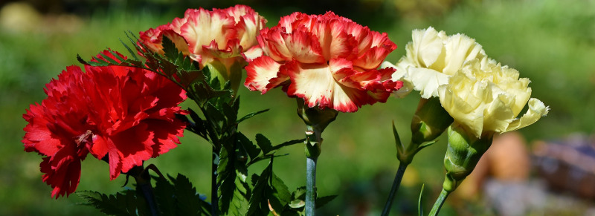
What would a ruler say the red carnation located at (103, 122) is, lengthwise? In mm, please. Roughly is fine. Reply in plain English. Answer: Best guess, 65mm.
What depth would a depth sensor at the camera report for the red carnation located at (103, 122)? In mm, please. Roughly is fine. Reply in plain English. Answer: Close to 354mm.
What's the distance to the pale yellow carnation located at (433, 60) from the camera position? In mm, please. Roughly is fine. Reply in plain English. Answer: Its depth is about 390mm.
